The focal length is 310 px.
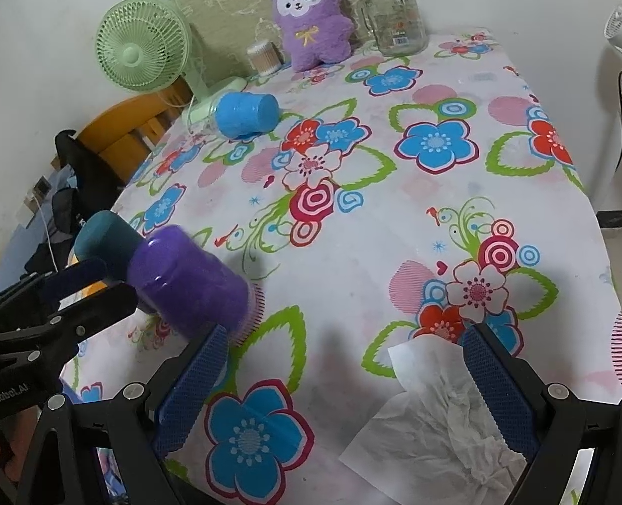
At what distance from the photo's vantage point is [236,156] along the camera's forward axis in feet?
1.298

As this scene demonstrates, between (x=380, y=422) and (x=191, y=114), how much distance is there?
2.156ft

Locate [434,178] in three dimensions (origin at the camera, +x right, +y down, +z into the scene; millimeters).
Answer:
(101, -61, 236)

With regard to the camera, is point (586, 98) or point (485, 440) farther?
point (586, 98)

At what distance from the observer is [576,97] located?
43.8 centimetres

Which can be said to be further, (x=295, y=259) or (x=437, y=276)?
(x=295, y=259)

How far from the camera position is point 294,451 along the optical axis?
0.160 meters

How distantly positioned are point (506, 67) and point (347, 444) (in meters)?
0.456

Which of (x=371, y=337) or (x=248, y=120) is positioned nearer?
(x=371, y=337)

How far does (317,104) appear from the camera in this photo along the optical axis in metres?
0.399

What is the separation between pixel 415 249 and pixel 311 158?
0.169 m

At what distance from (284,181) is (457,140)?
18.0 cm

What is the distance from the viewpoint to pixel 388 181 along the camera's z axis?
0.255 meters

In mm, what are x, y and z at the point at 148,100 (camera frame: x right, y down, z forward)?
(-469, -416, 708)

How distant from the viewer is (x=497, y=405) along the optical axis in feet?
0.241

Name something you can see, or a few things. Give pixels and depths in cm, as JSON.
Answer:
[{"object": "crumpled white tissue", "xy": [443, 439], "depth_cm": 12.9}]

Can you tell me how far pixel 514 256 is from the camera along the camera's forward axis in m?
0.170

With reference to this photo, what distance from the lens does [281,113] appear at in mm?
422
